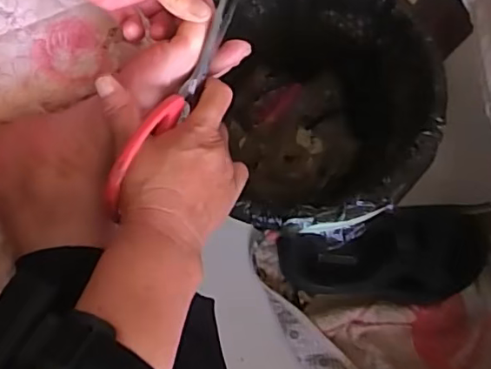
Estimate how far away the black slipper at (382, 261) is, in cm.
71.4
